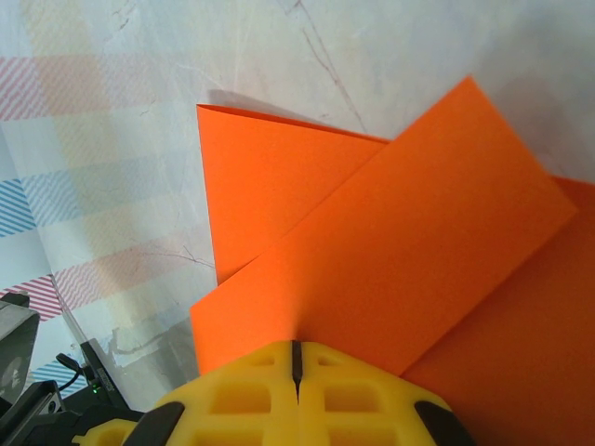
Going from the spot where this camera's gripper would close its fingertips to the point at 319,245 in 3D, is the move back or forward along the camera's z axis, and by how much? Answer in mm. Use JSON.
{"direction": "back", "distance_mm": 17}

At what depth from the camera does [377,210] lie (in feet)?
0.205

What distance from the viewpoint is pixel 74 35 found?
0.154 meters

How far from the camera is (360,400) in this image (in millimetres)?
71

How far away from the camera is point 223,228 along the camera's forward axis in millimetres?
103

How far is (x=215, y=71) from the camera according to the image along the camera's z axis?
8.6cm

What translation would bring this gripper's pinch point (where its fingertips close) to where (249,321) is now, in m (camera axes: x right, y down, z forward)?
(-0.014, -0.007, 0.014)

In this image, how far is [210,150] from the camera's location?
0.095m

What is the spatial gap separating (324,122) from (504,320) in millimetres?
43

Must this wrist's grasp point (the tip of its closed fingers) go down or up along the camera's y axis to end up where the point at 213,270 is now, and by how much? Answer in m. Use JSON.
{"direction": "up", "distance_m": 0.020}

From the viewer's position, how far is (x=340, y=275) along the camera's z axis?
0.074 metres

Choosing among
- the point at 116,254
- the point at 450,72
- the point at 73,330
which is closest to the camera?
the point at 450,72

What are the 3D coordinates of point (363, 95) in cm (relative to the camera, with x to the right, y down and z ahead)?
(1.1, -2.1, 5.8)

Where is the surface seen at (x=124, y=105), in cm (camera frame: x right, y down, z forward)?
(-6.3, -4.5, 13.6)

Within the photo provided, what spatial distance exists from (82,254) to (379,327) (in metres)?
0.310

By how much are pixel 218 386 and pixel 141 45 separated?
0.101m

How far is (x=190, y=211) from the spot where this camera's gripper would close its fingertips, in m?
0.060

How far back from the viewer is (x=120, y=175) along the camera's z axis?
16.5 centimetres

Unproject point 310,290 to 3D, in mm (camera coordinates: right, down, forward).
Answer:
(4, 15, 82)

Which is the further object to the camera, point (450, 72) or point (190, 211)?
point (190, 211)

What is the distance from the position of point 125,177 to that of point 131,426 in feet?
0.364

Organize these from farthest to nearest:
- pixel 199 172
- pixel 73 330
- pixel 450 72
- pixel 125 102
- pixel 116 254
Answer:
pixel 73 330, pixel 116 254, pixel 125 102, pixel 199 172, pixel 450 72

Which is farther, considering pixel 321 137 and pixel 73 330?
pixel 73 330

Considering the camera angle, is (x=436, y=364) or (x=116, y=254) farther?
(x=116, y=254)

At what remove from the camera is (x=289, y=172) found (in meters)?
0.075

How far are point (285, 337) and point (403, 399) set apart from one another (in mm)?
38

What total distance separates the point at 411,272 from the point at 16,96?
39.1 centimetres
